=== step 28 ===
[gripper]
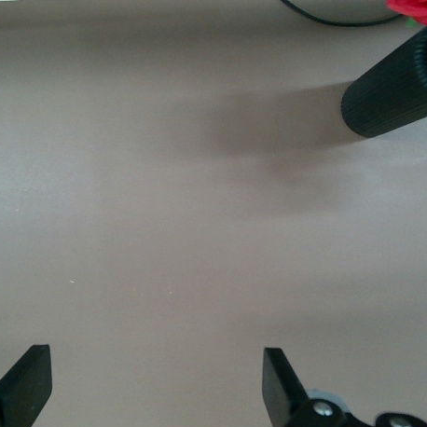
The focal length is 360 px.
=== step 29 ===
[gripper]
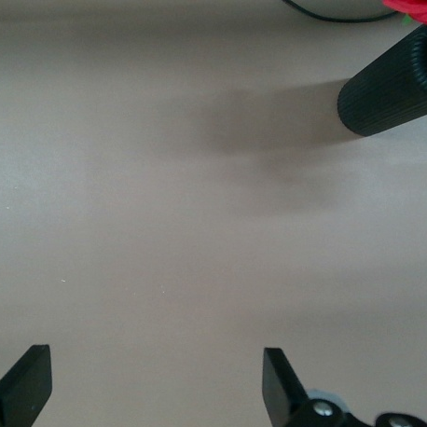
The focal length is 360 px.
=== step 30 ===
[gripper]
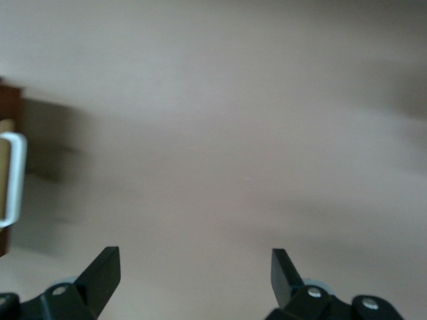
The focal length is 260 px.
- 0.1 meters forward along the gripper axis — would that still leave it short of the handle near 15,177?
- yep
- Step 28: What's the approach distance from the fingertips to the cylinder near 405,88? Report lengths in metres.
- around 0.275 meters
